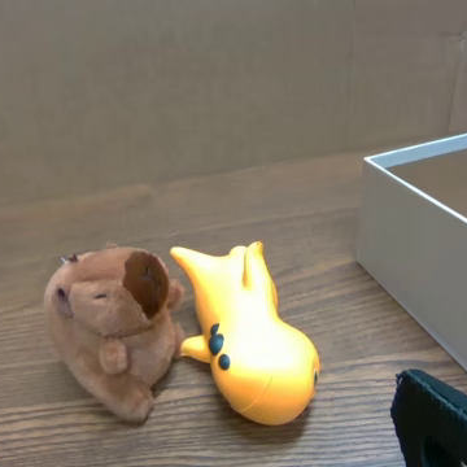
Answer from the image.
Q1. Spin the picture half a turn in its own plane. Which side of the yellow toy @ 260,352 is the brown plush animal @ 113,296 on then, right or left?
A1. right

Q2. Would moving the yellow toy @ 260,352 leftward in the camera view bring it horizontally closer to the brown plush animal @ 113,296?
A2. yes

